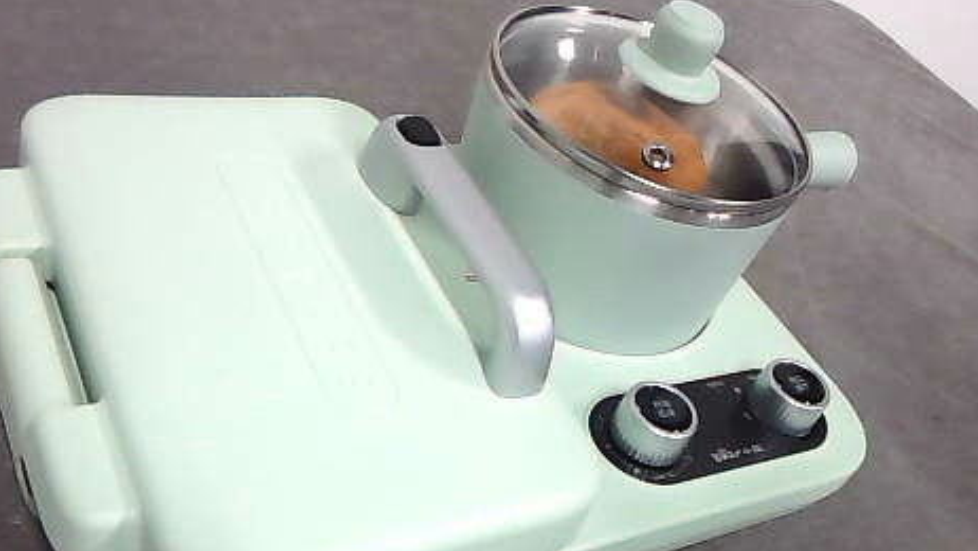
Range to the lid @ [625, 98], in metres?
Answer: 0.434 metres, roughly.
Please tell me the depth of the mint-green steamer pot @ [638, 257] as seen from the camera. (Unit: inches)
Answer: It's roughly 16.0 inches from the lens.
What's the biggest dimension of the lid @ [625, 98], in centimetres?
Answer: Estimated 15.4 centimetres.
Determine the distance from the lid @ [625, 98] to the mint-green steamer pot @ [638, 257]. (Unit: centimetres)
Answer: That's roughly 8.0 centimetres.
